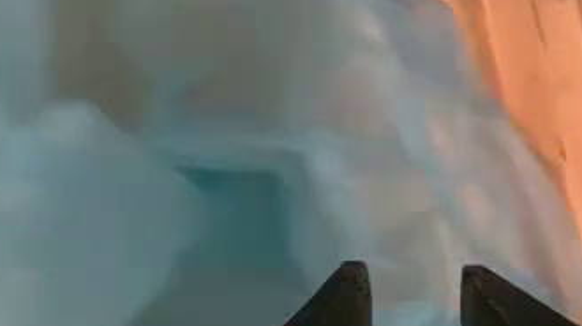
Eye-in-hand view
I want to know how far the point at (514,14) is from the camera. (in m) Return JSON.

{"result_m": 0.497}

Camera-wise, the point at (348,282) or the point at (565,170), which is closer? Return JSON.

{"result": "point at (348,282)"}

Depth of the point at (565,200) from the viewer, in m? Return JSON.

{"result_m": 0.431}

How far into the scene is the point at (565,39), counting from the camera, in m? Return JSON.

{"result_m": 0.485}

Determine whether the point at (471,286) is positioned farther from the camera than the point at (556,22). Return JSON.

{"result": false}

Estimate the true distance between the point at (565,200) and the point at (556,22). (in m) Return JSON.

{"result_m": 0.169}

